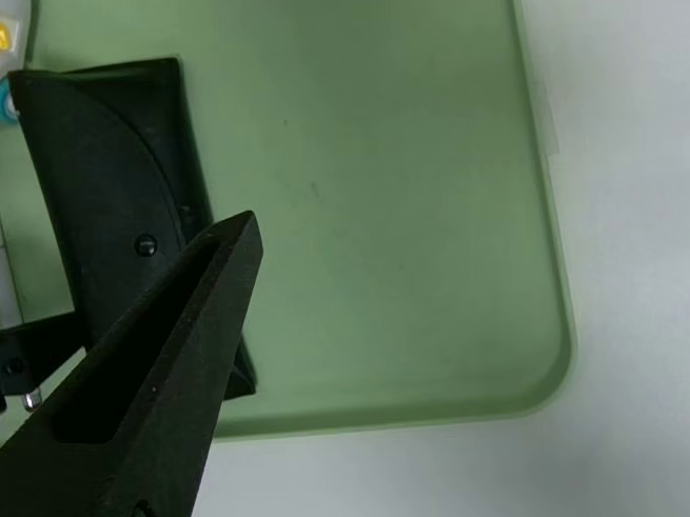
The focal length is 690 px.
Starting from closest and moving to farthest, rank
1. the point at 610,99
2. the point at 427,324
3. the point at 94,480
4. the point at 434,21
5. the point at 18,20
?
the point at 94,480 → the point at 610,99 → the point at 434,21 → the point at 427,324 → the point at 18,20

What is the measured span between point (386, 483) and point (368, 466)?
0.012m

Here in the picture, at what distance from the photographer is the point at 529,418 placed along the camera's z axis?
30.2cm

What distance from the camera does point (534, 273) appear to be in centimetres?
28.9

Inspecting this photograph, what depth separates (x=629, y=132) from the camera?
26.4 centimetres

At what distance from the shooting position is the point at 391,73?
0.976 feet

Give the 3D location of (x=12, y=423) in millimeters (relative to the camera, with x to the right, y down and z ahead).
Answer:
(-185, 94, 419)

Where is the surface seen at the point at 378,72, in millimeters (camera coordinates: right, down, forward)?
(16, -81, 299)

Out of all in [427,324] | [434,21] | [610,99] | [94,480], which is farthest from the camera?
[427,324]

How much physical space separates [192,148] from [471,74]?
0.137 m

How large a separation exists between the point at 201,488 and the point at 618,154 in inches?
10.81

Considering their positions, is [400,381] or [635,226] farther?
[400,381]

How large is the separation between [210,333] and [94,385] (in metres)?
0.017

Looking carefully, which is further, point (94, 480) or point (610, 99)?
point (610, 99)

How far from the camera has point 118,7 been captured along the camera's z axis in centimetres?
34.2

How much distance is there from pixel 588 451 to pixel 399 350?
0.098 meters

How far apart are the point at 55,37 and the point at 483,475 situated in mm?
295

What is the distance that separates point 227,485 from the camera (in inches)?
14.74

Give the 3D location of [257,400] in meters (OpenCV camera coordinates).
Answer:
(-0.042, 0.072, 0.354)

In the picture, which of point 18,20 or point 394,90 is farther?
point 18,20

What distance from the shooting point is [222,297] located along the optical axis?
106 mm

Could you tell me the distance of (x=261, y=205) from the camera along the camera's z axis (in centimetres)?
33.3

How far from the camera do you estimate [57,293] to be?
0.389m
